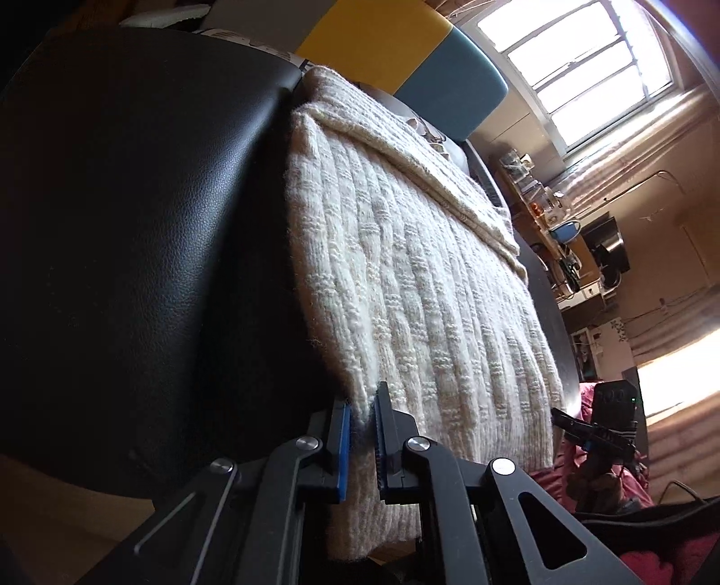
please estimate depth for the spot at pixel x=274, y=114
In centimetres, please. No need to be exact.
23 centimetres
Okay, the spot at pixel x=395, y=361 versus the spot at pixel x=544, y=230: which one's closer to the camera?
the spot at pixel x=395, y=361
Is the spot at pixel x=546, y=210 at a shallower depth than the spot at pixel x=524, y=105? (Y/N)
N
